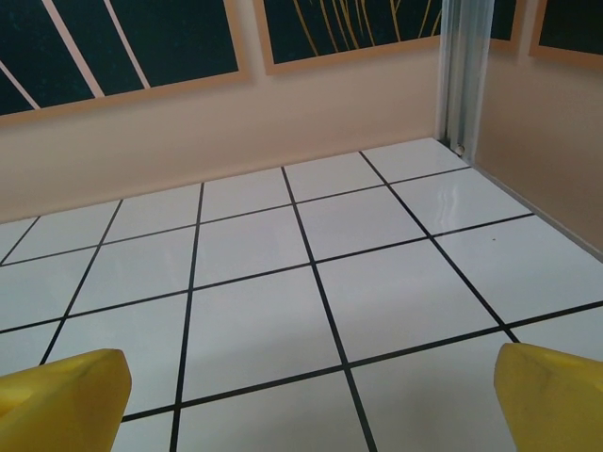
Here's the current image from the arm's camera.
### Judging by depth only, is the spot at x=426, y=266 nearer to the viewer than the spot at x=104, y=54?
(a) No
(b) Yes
b

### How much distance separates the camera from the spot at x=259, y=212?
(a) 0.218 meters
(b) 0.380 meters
b

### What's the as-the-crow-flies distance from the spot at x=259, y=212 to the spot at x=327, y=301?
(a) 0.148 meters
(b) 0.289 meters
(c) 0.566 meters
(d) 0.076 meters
a

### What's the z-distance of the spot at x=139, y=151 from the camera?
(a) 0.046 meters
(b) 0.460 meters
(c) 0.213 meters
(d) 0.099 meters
b

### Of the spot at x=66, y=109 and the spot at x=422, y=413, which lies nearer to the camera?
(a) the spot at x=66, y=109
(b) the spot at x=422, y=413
b

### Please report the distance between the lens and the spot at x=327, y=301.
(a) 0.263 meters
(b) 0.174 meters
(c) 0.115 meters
a

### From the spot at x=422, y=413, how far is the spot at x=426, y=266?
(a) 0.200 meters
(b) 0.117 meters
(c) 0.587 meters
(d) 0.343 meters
b

